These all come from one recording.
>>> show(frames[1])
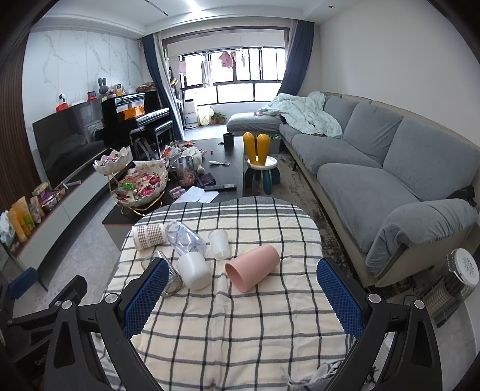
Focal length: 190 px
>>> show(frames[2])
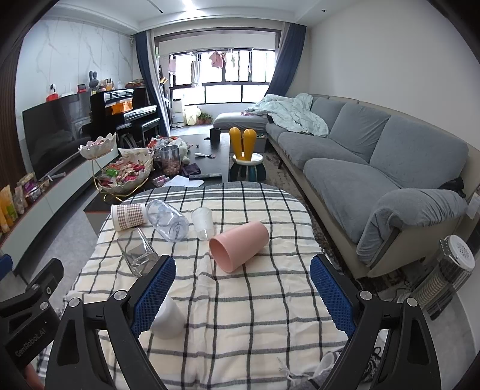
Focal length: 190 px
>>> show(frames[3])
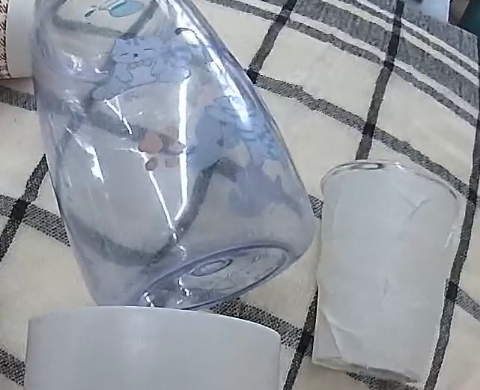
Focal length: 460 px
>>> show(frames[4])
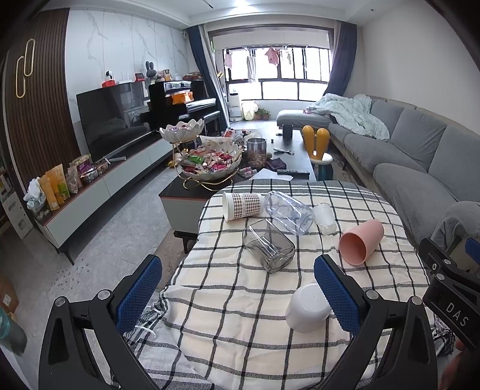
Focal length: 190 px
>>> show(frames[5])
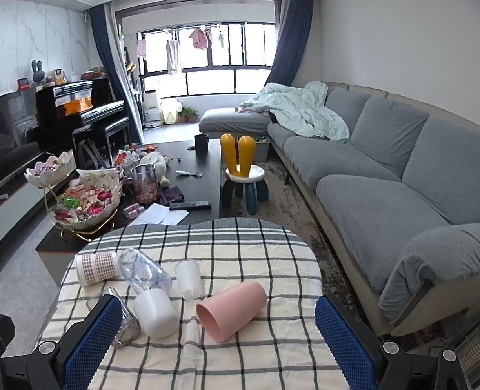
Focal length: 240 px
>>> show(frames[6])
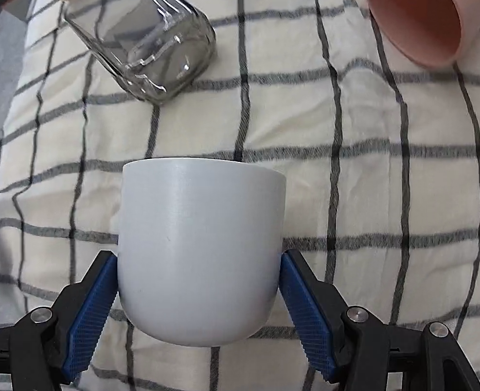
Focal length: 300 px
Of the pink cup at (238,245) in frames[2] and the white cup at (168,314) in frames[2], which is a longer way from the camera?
pink cup
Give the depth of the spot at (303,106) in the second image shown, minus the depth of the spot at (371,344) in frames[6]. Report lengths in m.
2.113
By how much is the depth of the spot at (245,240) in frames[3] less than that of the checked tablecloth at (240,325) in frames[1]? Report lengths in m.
0.196
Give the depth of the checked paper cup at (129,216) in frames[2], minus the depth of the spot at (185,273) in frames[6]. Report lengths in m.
0.304
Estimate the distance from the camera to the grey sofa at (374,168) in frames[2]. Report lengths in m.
1.101
